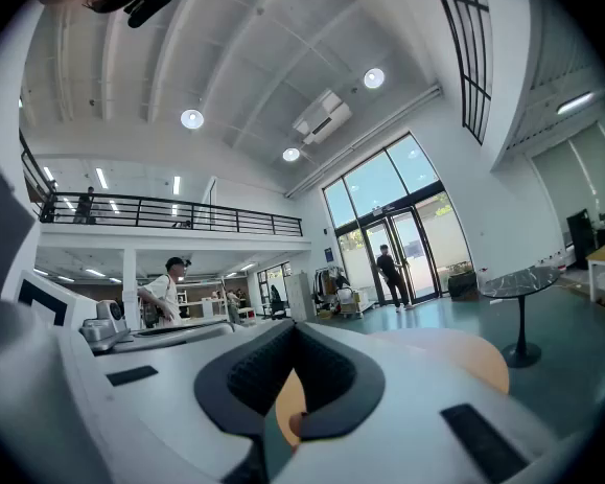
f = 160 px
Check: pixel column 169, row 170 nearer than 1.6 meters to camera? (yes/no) No
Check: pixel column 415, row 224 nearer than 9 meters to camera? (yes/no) Yes
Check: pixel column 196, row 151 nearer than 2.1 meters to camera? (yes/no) No
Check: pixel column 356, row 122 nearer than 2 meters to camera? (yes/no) No
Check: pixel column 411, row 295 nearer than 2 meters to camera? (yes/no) No
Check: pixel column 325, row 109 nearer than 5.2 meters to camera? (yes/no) Yes
